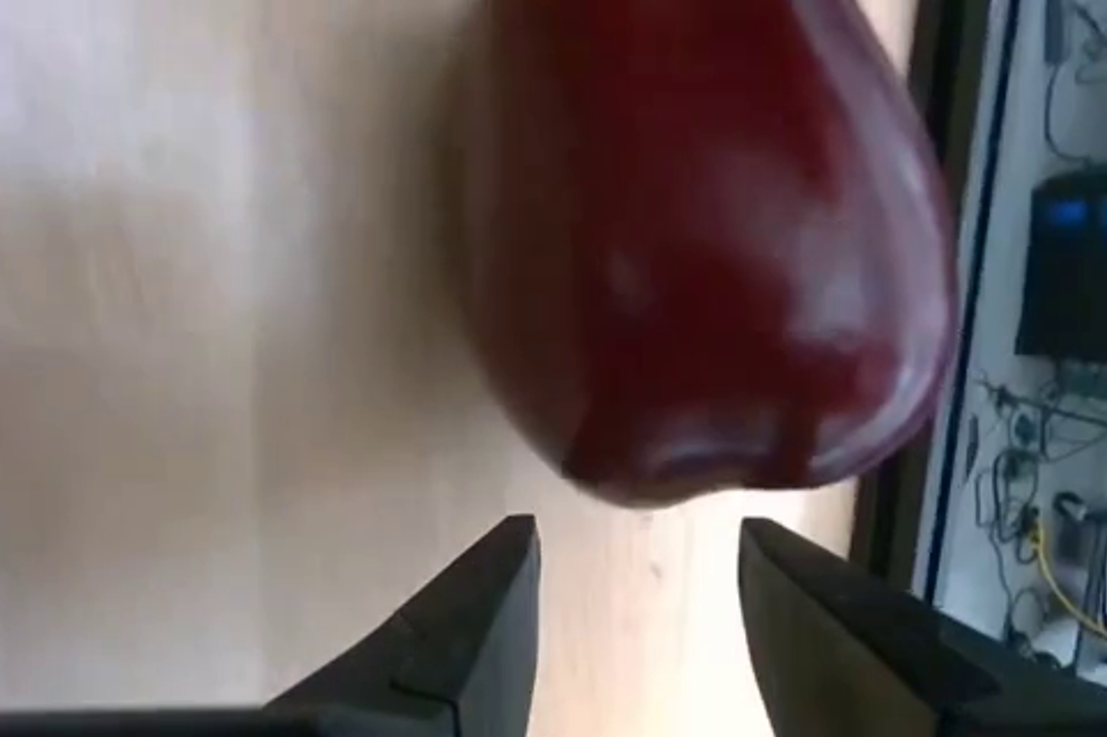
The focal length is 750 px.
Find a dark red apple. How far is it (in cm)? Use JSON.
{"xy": [712, 279], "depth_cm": 9.4}
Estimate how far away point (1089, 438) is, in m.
2.301
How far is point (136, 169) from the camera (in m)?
0.100
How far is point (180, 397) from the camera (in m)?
0.108
